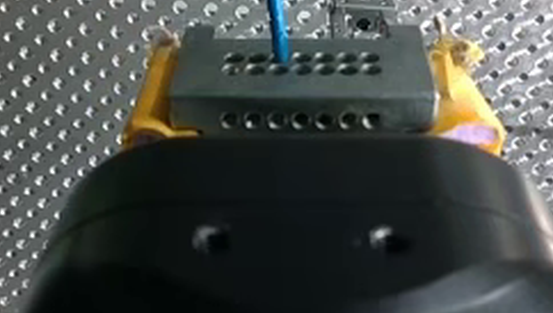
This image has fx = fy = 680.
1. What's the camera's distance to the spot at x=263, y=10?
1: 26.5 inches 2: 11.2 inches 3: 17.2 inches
3
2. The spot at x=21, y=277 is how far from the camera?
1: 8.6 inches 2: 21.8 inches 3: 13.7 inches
2
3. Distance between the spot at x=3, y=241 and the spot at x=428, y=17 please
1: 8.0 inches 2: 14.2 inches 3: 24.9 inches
2
